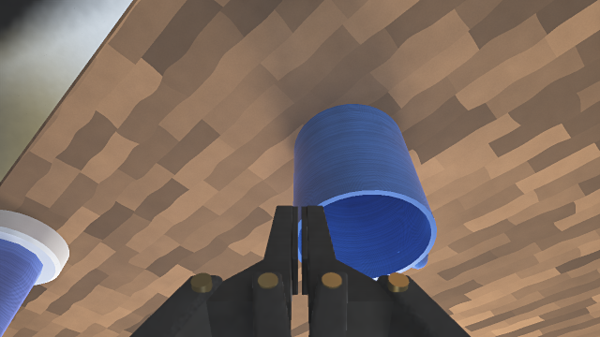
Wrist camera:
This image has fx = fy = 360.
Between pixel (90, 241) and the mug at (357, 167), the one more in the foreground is the mug at (357, 167).
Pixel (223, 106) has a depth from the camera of 0.251 metres.
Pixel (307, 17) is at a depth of 0.213 metres.
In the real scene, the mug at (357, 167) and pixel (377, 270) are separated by 0.080 metres, point to point.
